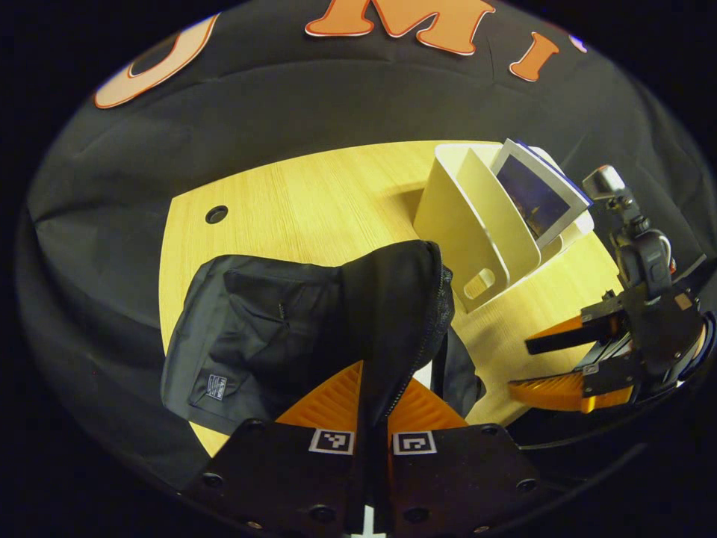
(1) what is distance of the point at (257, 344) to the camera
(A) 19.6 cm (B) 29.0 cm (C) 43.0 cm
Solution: B
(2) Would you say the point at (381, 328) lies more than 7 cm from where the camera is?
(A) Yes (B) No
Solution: A
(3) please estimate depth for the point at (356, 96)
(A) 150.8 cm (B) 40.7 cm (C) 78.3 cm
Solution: B
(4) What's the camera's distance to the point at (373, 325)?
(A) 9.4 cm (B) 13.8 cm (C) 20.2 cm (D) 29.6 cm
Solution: B
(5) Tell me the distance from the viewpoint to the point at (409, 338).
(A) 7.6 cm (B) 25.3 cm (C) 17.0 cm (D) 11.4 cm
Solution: D
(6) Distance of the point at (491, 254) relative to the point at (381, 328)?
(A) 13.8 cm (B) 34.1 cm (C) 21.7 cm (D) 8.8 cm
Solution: C
